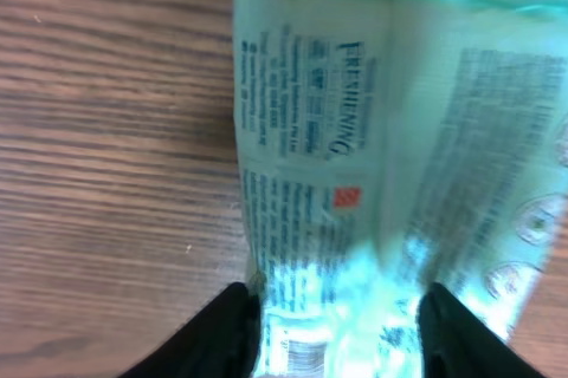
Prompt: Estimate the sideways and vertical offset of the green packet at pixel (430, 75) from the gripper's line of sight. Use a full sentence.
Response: In its own frame, the gripper should go toward the green packet at pixel (430, 75) by 2 cm right and 6 cm up.

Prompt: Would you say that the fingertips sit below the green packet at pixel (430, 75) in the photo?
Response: Yes.

